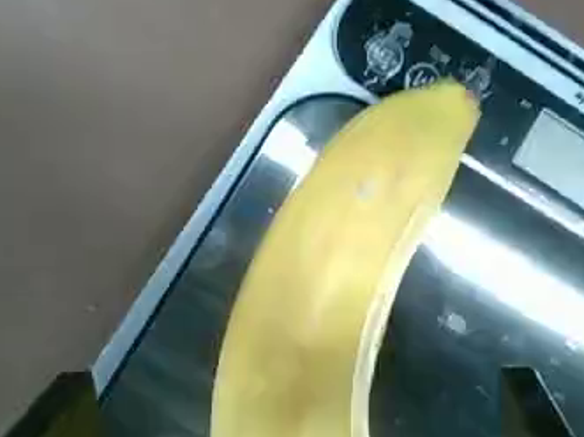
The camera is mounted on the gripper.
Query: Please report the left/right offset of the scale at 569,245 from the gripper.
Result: Right by 7.9 centimetres
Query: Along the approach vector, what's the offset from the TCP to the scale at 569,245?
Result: 5.9 centimetres
